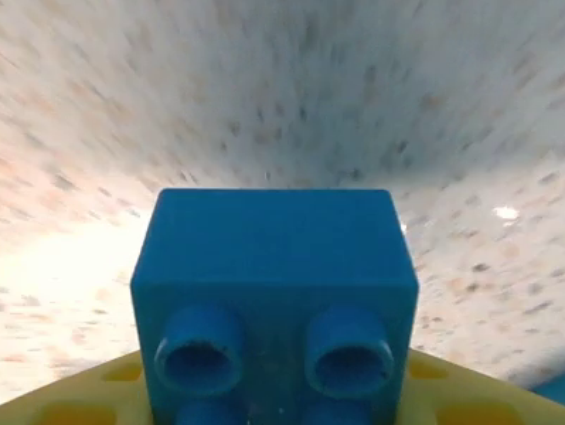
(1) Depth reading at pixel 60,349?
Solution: Estimated at 14.8cm.
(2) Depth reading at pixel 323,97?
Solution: Estimated at 11.3cm.
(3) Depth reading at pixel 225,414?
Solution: Estimated at 7.1cm.
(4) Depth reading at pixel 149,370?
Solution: Estimated at 6.9cm.
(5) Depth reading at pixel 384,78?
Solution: Estimated at 11.1cm.
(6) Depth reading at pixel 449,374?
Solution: Estimated at 8.0cm.
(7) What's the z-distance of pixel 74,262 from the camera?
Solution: 13.5cm or so.
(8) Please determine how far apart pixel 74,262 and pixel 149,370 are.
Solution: Straight line: 7.4cm.
